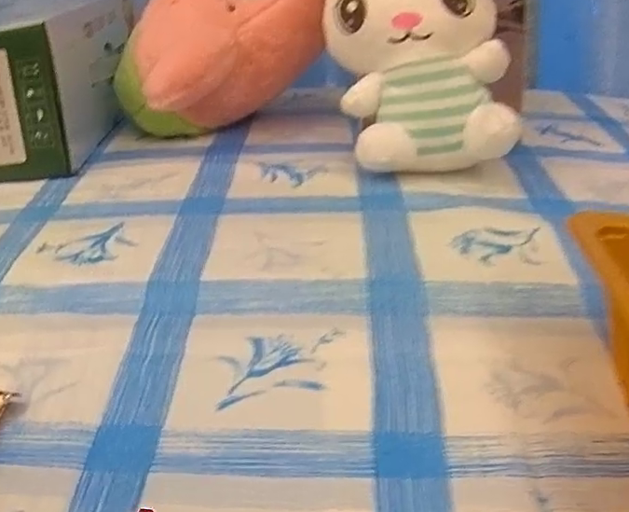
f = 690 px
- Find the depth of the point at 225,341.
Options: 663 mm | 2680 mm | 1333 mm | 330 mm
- 330 mm
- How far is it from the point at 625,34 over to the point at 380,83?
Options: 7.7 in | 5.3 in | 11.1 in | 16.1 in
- 16.1 in
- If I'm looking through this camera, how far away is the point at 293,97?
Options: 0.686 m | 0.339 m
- 0.686 m
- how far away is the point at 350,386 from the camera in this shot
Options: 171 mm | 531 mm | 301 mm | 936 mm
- 301 mm
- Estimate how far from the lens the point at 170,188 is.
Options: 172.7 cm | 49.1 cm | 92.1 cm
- 49.1 cm
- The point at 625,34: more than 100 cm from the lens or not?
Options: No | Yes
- No
